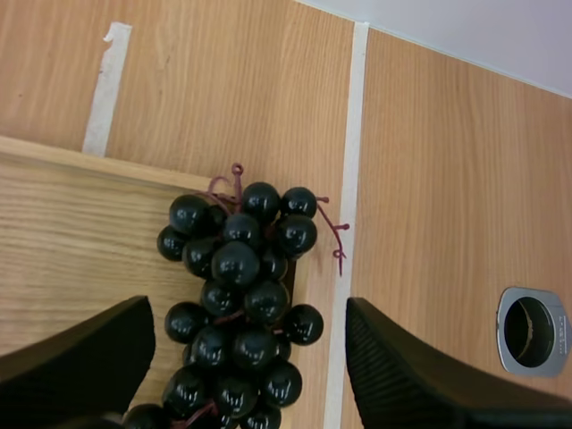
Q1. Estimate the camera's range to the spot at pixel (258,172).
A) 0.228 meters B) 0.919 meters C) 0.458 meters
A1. A) 0.228 meters

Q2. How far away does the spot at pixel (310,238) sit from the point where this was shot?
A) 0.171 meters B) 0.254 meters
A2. A) 0.171 meters

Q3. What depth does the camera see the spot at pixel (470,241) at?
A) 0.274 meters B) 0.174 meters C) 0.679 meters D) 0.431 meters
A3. A) 0.274 meters

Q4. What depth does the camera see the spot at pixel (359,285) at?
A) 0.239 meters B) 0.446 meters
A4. A) 0.239 meters

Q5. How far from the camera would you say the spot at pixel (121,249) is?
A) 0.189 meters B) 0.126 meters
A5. A) 0.189 meters

